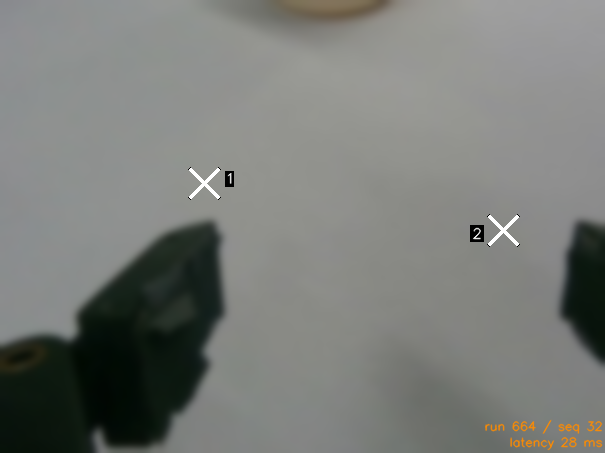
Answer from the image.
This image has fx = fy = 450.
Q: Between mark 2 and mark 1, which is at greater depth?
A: mark 1
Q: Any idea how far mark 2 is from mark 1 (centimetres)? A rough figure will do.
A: 13
